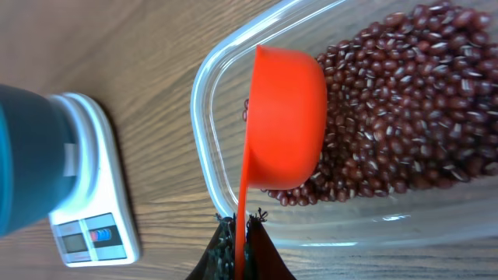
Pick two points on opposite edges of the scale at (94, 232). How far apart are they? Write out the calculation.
Real size: about 21.1 cm
Edges: (61, 95), (102, 265)
Apparent size = sqrt((102 - 61)^2 + (265 - 95)^2) = 175 px
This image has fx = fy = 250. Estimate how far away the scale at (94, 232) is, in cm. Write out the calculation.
Depth = focal length * real size / apparent size = 250 * 21.1 / 175 = 30.1 cm
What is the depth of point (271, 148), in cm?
9.7
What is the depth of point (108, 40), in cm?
31.1
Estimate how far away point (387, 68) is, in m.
0.14
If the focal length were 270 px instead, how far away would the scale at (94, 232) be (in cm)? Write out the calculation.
Depth = focal length * real size / apparent size = 270 * 21.1 / 175 = 32.6 cm
